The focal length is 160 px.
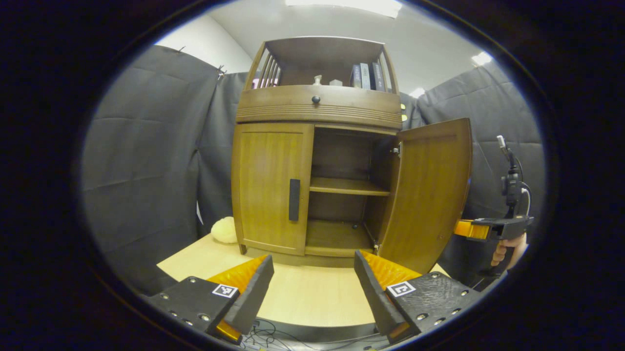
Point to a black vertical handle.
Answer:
(294, 199)

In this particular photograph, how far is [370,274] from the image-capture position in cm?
9.1

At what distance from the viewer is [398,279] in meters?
0.08

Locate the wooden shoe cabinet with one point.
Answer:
(317, 105)

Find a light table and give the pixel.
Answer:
(303, 292)

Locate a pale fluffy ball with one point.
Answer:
[224, 230]

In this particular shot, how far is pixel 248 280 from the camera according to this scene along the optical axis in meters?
0.08

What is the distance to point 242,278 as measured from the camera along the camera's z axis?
0.09m
